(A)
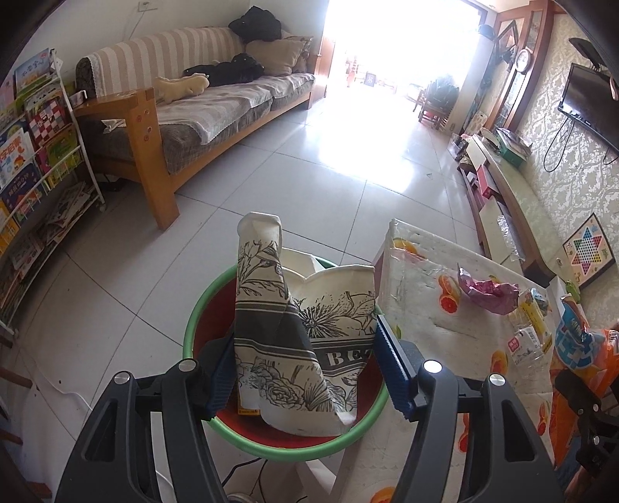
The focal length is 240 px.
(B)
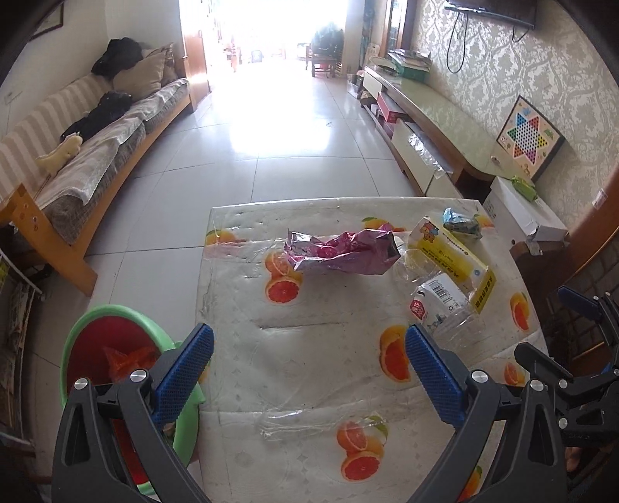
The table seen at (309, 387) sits 22.9 centimetres from the camera.
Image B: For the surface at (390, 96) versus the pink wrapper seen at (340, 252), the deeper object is the surface at (390, 96).
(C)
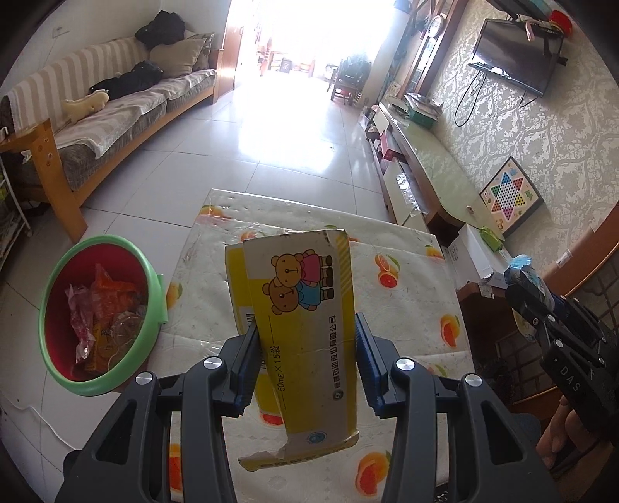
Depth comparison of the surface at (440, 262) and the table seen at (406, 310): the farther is the surface at (440, 262).
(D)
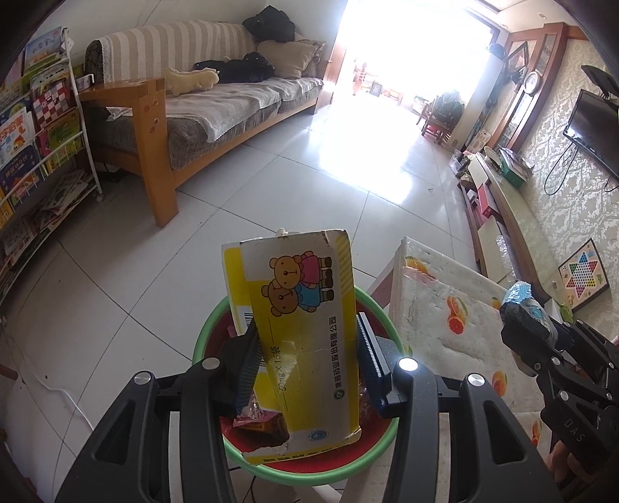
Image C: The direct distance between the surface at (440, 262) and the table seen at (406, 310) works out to 18.2 centimetres.
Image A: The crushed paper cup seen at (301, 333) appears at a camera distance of 7.9 centimetres.
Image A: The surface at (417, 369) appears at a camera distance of 7.3 centimetres.
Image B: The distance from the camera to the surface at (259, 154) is 123.6 centimetres.
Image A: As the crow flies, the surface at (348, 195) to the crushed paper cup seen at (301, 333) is 119.6 centimetres.
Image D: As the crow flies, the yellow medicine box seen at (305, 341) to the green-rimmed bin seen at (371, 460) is 18.7 centimetres.
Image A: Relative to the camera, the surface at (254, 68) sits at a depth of 118.1 centimetres.
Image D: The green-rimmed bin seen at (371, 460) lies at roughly 16.6 centimetres from the camera.
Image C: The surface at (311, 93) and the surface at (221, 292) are 332.6 centimetres apart.
